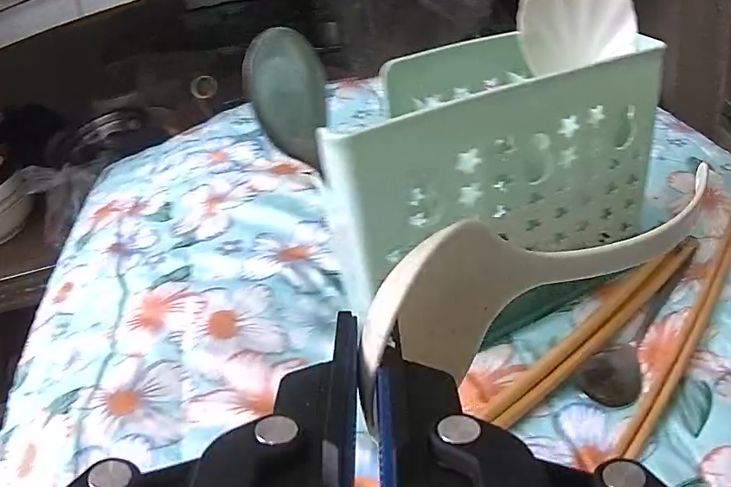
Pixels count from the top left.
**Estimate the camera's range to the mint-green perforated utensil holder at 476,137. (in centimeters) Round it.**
21 cm.

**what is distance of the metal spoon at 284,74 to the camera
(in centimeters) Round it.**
22 cm.

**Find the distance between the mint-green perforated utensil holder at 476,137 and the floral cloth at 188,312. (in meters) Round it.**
0.20 m.

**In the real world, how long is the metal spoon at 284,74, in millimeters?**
56 mm.

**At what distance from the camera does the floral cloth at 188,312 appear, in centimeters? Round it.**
30 cm.

